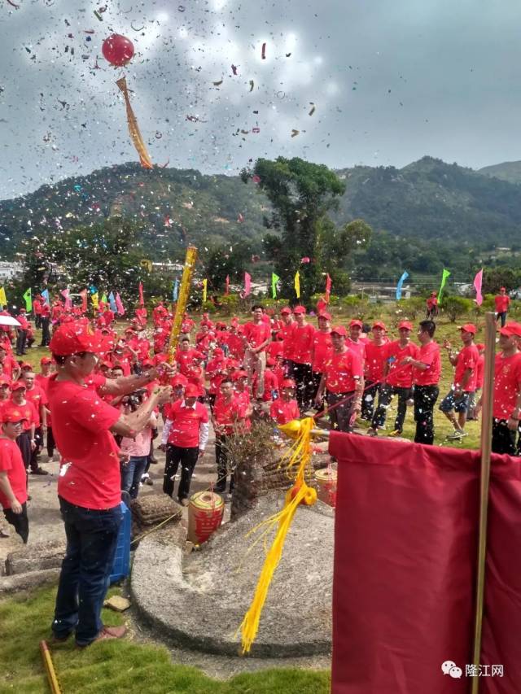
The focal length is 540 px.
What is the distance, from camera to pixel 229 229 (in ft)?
216

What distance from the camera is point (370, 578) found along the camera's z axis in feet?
5.67

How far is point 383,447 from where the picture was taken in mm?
1775

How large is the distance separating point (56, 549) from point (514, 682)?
452 centimetres

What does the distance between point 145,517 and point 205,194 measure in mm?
59712

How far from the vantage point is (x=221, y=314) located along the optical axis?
28891 mm

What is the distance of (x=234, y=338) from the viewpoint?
39.9ft

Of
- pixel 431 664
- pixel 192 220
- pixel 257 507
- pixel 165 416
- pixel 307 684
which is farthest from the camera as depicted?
pixel 192 220

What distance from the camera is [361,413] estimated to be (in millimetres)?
10391

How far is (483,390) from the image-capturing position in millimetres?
1651

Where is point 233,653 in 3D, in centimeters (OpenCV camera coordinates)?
(-19, 209, 367)

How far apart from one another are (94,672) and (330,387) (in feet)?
16.2

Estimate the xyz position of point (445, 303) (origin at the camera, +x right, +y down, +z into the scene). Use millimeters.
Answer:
(7489, -1745, 21812)

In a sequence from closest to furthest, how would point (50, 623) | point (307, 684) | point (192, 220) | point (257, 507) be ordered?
point (307, 684) < point (50, 623) < point (257, 507) < point (192, 220)

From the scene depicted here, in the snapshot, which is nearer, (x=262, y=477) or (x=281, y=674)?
(x=281, y=674)

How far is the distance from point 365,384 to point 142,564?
6.08 m

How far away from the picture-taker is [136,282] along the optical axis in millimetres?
33625

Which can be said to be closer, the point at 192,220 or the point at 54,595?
the point at 54,595

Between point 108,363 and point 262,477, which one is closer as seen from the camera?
point 262,477

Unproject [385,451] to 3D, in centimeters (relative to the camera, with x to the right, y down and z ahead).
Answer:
(41, 34, 177)

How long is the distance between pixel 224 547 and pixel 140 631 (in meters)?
1.33

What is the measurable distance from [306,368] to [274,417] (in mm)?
3412

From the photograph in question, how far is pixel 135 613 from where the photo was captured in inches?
167
